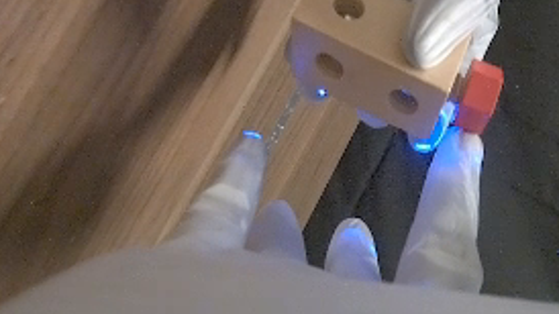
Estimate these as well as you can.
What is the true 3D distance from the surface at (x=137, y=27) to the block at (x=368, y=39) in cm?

11.6

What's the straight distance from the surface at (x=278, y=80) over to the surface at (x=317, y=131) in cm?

14.5

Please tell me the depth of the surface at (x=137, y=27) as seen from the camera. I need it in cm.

22.6

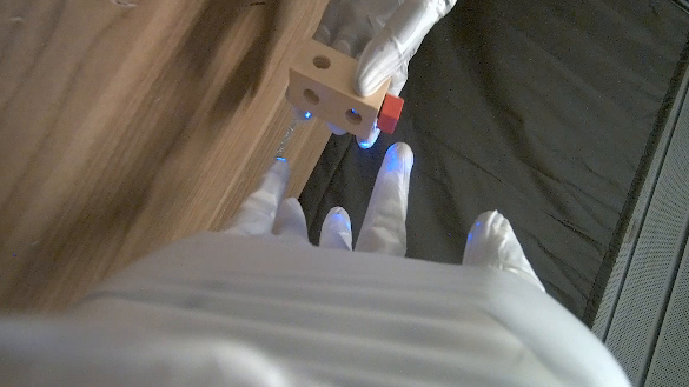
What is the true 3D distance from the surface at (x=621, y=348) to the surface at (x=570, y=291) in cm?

77.0

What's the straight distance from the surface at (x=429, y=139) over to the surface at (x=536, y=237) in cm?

37.2

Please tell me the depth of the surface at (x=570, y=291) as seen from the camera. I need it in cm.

64.9

